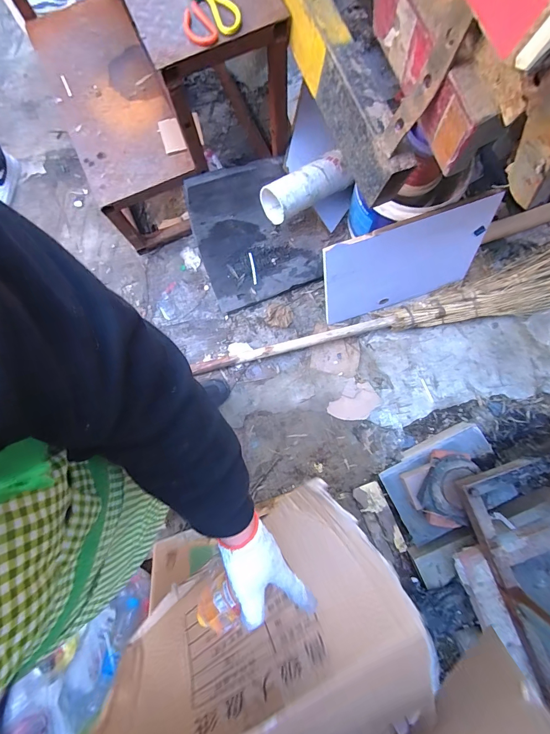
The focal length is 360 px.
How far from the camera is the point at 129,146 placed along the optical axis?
109.3 centimetres

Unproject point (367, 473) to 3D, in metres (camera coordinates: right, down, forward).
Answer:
(0.320, 0.368, 1.237)

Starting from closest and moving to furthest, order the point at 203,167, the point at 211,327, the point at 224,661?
the point at 224,661 → the point at 203,167 → the point at 211,327

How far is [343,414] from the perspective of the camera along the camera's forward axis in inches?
49.66

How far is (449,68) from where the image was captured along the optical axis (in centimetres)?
50.6

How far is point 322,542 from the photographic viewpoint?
0.609 metres

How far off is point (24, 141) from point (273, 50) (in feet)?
4.215

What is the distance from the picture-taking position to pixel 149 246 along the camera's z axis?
1.367m

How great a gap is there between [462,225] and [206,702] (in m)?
1.188

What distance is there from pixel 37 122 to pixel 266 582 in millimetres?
1973

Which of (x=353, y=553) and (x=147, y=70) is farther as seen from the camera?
(x=147, y=70)

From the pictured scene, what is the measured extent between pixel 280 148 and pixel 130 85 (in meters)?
0.508

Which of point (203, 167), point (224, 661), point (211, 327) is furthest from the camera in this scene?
point (211, 327)

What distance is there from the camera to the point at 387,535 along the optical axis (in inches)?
47.71

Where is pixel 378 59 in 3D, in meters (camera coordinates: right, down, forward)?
(0.405, -1.206, 1.407)

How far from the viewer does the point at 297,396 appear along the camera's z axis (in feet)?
4.220

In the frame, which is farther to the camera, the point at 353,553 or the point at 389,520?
the point at 389,520

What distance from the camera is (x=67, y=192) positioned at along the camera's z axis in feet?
4.788

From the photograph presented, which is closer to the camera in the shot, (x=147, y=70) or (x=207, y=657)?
(x=207, y=657)

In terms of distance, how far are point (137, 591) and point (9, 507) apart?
1069mm

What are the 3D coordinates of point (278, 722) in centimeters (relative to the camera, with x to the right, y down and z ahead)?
(0.4, 42.5, 42.9)

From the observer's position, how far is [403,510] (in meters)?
1.123

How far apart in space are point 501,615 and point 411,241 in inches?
40.23
